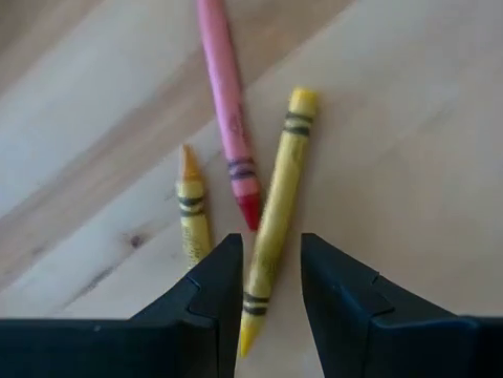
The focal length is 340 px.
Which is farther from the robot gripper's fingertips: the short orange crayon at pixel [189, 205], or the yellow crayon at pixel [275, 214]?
The short orange crayon.
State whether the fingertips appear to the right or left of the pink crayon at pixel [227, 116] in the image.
Right.
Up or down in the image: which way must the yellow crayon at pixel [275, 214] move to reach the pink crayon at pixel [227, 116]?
Up.
